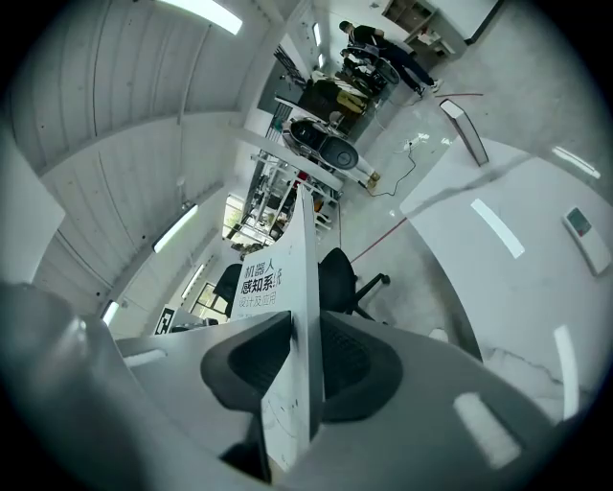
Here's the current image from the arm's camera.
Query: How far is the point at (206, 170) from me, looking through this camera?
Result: 2.72 m
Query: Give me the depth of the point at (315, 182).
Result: 3.14 m
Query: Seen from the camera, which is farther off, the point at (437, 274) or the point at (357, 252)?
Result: the point at (357, 252)
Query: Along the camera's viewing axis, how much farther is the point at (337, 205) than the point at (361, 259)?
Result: 1.39 m
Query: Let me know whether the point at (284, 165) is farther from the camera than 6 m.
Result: no
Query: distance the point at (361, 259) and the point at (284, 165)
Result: 2.70 m
